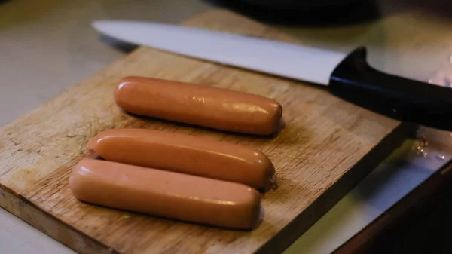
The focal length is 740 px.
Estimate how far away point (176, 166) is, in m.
0.487
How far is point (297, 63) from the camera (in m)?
0.608
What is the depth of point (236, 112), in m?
0.527
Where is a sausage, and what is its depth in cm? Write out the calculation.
Position in the image: (166, 194)
Opposite edges: (69, 177), (259, 210)
Size in the image = √((259 - 69)² + (210 - 177)²) = 193 px
Physical size ≈ 12.0 cm
Distance from the camera = focal length × physical size / size in the image = 740 × 12.0 / 193 = 46.0 cm
